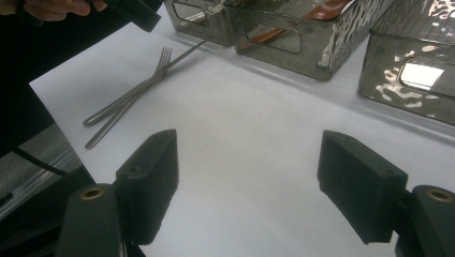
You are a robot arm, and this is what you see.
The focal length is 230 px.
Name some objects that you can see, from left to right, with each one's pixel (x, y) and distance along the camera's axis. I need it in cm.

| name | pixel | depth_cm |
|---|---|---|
| thin metal utensil | [91, 120] | 33.2 |
| thin metal utensil | [165, 56] | 39.5 |
| clear gray plastic bin | [203, 19] | 37.9 |
| clear gray plastic bin | [301, 36] | 25.5 |
| clear gray plastic bin | [409, 61] | 19.5 |

